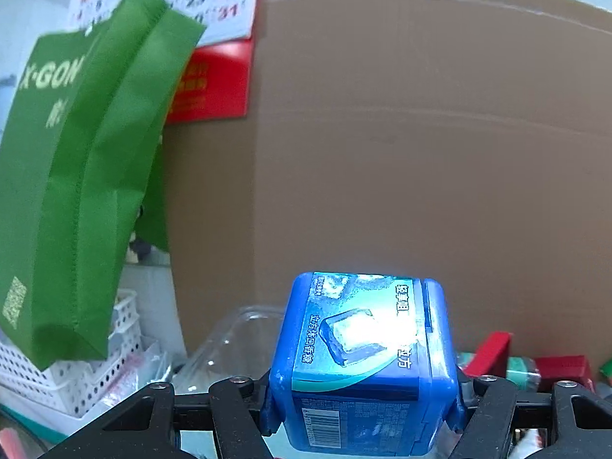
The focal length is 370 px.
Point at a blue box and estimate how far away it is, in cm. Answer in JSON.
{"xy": [364, 373], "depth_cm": 9.8}
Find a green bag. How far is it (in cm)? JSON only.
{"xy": [95, 92], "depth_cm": 21.5}
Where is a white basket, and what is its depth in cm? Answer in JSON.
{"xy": [70, 386], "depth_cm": 30.3}
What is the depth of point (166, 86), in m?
0.276
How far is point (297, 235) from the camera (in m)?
0.396
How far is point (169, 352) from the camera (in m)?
0.466
